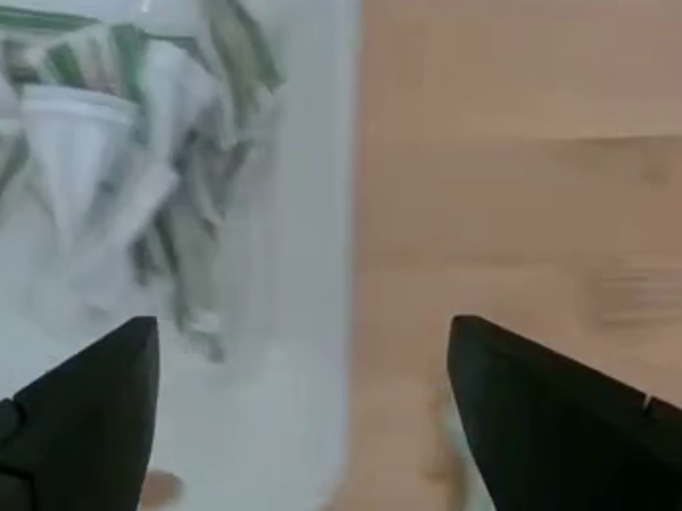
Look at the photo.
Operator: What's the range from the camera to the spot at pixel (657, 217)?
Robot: 27.2 centimetres
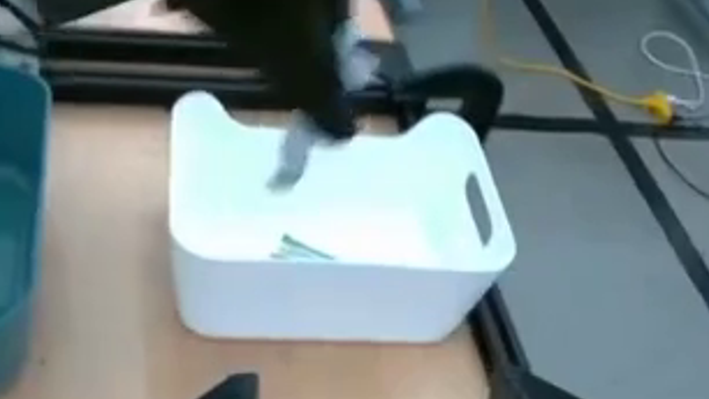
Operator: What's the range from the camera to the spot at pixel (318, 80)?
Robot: 26.6 centimetres
